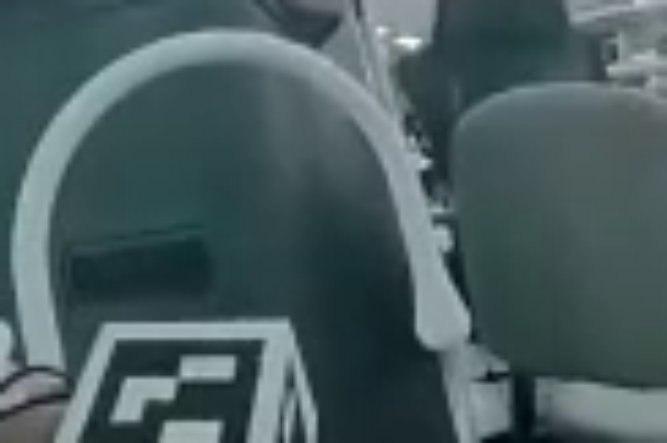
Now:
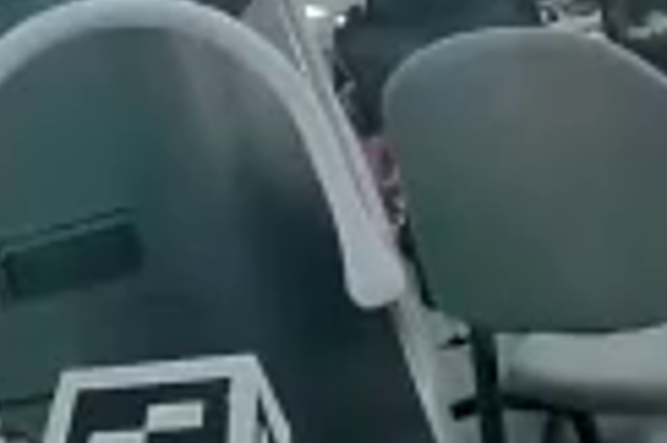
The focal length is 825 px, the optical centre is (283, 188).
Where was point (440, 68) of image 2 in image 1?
[510, 115]
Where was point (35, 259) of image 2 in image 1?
[103, 262]
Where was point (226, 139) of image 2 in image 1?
[298, 169]
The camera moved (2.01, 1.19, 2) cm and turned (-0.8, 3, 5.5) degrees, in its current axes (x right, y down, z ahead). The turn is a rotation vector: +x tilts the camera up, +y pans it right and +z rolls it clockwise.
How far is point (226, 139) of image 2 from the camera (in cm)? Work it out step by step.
In image 1: (298, 169)
Lens distortion: small
With the camera's turn undone = (298, 169) rotated by (0.8, -3, -5.5) degrees = (252, 158)
Parallax in x = 252 − 226 = 26 px
Pixels from centre = 252 − 283 = -31 px
Depth = (focal length × move right − pixels from centre × move ahead) / parallax = (825 × 2.01 − (-31) × 2) / 26 = (1658.25 − (-62)) / 26 = 1720.25 / 26 = 66.2 cm
